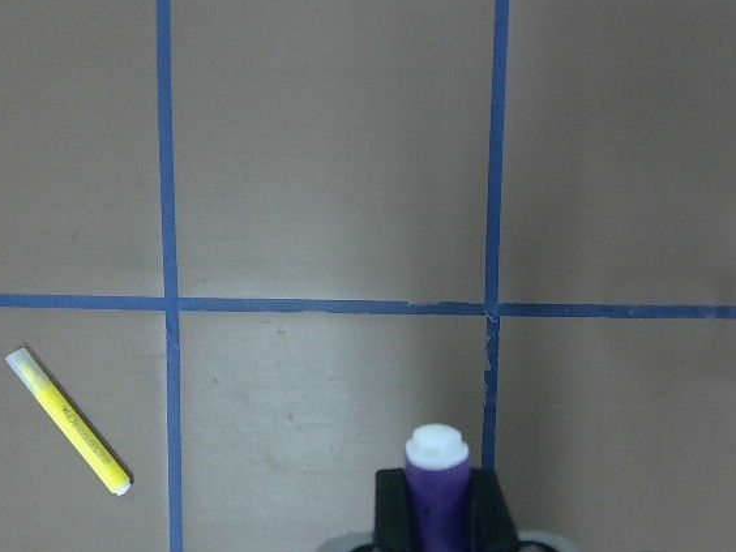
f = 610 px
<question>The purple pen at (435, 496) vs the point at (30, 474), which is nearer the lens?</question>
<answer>purple pen at (435, 496)</answer>
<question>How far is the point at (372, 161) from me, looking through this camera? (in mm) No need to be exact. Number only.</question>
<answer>444</answer>
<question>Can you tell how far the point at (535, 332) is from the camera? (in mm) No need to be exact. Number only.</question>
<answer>451</answer>
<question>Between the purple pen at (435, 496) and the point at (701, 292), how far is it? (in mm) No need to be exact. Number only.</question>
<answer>388</answer>
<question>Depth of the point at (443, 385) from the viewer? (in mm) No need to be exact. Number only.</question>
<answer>457</answer>
